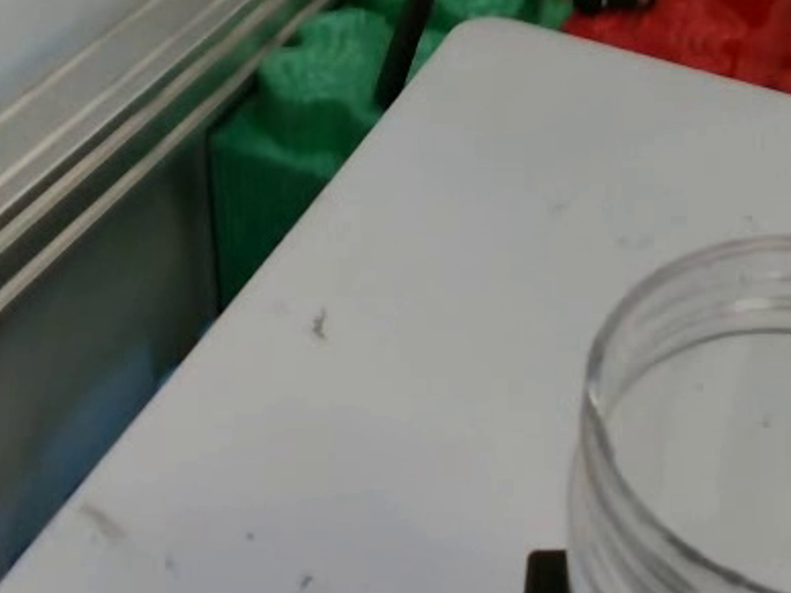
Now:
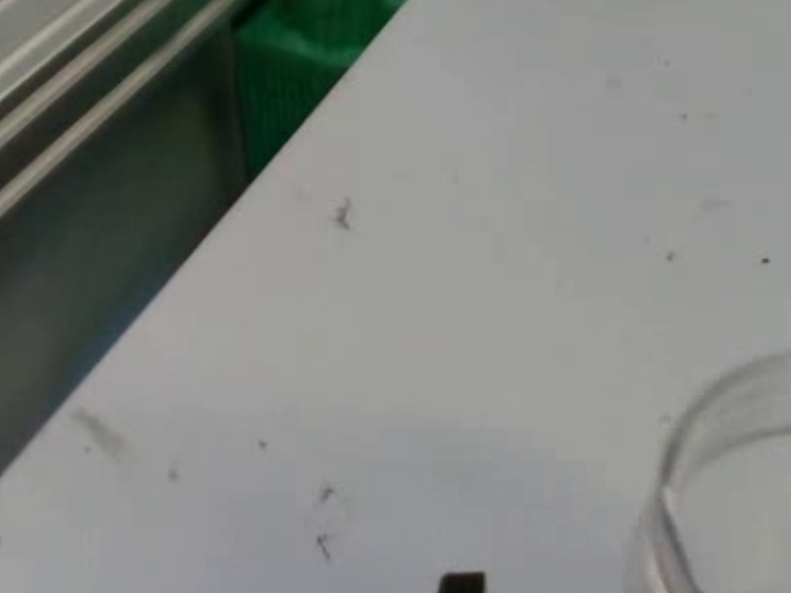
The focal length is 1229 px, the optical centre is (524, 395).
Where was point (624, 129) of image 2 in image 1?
[570, 249]
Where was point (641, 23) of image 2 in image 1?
[585, 150]
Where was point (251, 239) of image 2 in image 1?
[237, 346]
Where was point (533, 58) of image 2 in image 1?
[489, 181]
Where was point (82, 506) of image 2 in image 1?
[89, 591]
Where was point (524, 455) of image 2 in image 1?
[480, 547]
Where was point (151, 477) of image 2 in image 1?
[151, 565]
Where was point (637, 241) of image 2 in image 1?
[579, 353]
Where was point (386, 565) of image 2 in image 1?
out of view
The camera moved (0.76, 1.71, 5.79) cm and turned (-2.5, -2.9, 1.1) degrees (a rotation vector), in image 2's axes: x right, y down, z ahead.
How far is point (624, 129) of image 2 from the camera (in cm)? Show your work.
Same point in image 1: (570, 249)
Lens distortion: small
Corrected for the turn = (570, 249) rotated by (2.5, 2.9, -1.1) degrees = (630, 192)
Parallax in y = 192 − 129 = 63 px
Pixels from centre = 192 − 395 = -203 px
Depth = (focal length × move down − pixels from centre × move ahead) / parallax = (1229 × 1.71 − (-203) × 5.79) / 63 = (2101.59 − (-1175.37)) / 63 = 3276.96 / 63 = 52.0 cm
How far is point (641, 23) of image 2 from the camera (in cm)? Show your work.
Same point in image 1: (585, 150)
Lens distortion: small
Corrected for the turn = (585, 150) rotated by (2.5, 2.9, -1.1) degrees = (643, 91)
Parallax in y = 91 − 23 = 68 px
Pixels from centre = 91 − 395 = -304 px
Depth = (focal length × move down − pixels from centre × move ahead) / parallax = (1229 × 1.71 − (-304) × 5.79) / 68 = (2101.59 − (-1760.16)) / 68 = 3861.75 / 68 = 56.8 cm
